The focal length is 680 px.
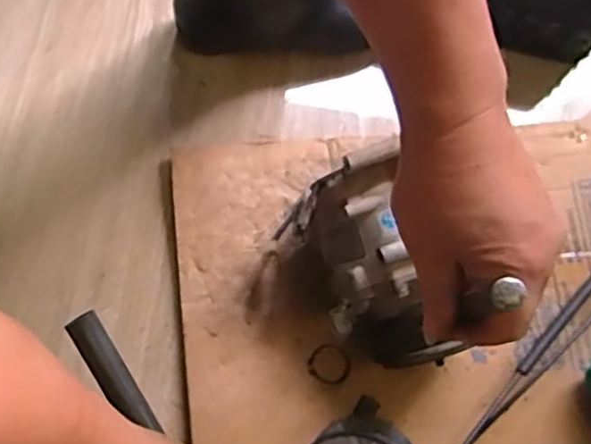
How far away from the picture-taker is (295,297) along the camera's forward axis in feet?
2.187

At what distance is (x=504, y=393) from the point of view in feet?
2.109

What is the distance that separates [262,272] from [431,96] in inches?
14.23

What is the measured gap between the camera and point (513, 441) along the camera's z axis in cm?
66.6

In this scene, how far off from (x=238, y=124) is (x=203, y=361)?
9.98 inches

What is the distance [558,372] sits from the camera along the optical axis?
2.292 feet

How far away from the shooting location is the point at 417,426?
63.9cm

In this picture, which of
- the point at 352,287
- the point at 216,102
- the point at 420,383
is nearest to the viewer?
the point at 352,287

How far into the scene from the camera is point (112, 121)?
70.3 cm

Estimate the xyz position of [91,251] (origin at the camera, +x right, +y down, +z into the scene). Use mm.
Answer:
(-203, 28, 652)

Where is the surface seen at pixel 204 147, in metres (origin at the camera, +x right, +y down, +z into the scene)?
(-0.094, -0.075, 0.696)

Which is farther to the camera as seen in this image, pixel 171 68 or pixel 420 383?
pixel 171 68

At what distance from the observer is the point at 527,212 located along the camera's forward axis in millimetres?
352

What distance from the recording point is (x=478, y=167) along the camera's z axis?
0.339 m

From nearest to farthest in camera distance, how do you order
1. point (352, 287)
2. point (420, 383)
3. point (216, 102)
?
point (352, 287) → point (420, 383) → point (216, 102)

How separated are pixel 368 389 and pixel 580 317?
23.1cm

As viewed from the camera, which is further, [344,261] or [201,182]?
[201,182]

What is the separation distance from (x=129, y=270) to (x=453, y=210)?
39.5 centimetres

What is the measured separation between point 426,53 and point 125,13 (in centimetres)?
51.2

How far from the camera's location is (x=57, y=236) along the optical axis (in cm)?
64.9

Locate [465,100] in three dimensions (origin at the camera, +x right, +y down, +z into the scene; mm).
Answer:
(77, -55, 342)

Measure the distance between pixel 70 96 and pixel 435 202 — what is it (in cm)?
49.1

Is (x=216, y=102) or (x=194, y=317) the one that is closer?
(x=194, y=317)
